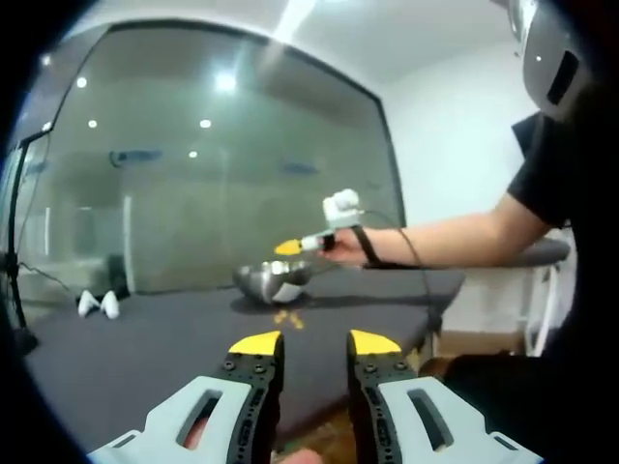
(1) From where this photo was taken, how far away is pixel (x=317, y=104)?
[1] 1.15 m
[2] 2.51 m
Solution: [1] 1.15 m
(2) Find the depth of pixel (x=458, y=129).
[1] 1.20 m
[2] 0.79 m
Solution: [1] 1.20 m
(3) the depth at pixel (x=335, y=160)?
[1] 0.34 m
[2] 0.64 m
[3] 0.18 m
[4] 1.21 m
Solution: [4] 1.21 m
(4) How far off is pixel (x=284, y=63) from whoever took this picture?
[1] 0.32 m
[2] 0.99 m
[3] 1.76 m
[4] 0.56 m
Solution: [2] 0.99 m
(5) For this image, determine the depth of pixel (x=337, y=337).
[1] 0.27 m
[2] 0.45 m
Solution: [1] 0.27 m
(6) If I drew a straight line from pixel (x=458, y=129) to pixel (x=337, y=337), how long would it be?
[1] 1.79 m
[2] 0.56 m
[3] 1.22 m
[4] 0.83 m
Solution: [1] 1.79 m
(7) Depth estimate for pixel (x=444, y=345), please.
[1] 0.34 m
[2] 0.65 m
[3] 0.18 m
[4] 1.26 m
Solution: [4] 1.26 m
